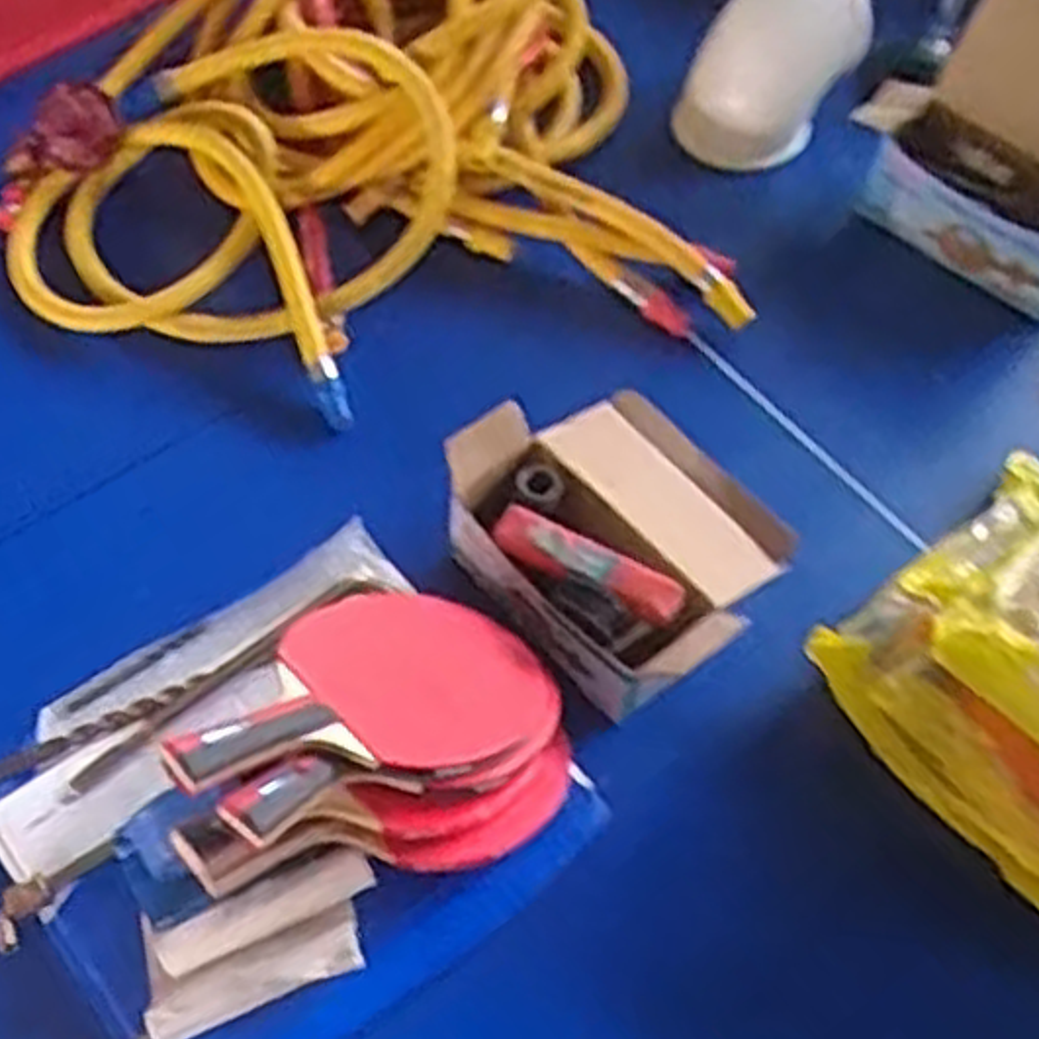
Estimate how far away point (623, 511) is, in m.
0.778
